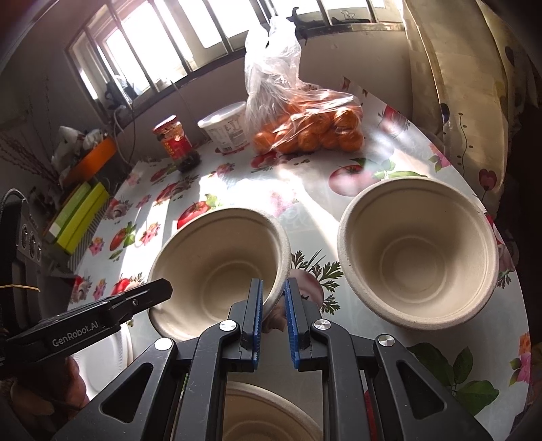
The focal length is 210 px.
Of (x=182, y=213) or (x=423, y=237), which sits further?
(x=182, y=213)

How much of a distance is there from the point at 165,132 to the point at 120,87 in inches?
17.23

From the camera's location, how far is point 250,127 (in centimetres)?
34.6

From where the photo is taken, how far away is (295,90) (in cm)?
29.4

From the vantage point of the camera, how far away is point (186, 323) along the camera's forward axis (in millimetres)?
152

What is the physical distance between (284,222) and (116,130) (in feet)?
2.61

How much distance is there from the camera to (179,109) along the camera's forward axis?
53.8cm

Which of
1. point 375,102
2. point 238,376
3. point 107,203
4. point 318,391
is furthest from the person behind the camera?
point 107,203

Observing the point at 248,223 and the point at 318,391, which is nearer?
the point at 318,391

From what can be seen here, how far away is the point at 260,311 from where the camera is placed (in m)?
0.09

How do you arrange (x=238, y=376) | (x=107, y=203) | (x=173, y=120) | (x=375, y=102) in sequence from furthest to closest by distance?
1. (x=107, y=203)
2. (x=173, y=120)
3. (x=375, y=102)
4. (x=238, y=376)

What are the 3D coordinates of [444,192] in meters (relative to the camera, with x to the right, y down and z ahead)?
(0.151, -0.033, 0.131)

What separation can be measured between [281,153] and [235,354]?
34.4 centimetres

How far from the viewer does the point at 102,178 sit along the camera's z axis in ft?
1.91

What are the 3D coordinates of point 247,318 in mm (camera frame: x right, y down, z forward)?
(-10, 38, 85)

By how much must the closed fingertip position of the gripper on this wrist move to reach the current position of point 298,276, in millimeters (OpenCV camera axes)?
(25, 7, 61)

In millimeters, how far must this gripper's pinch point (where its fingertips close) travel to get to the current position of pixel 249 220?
70

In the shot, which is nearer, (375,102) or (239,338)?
(239,338)

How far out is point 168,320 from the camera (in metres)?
0.14

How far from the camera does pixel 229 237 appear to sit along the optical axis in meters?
0.19

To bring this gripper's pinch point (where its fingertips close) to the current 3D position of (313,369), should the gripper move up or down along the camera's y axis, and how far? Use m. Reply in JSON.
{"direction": "down", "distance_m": 0.017}

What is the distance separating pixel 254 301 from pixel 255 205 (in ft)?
0.64

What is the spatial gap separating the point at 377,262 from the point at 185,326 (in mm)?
170

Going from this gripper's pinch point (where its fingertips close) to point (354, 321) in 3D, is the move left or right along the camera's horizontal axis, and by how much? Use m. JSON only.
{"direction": "right", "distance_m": 0.066}

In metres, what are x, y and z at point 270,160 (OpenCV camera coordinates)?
(0.000, -0.122, 0.353)

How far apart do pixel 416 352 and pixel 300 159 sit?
0.30 meters

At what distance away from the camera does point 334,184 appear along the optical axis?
10.08 inches
